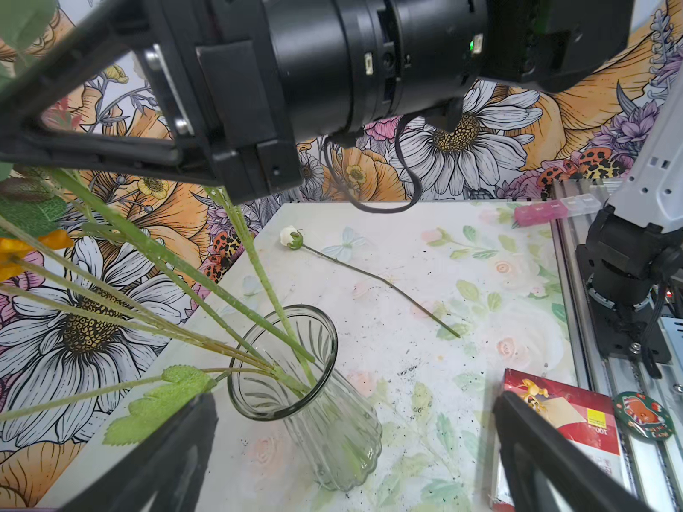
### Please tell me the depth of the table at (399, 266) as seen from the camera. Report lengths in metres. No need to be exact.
Around 0.59 metres

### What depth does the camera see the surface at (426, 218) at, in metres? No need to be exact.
Around 0.67 metres

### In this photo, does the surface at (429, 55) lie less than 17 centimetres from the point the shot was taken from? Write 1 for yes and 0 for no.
1

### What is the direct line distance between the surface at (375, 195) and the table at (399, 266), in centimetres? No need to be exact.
Around 33 centimetres

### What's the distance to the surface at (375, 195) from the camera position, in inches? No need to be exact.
Around 34 inches

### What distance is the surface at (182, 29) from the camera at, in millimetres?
Around 81 millimetres

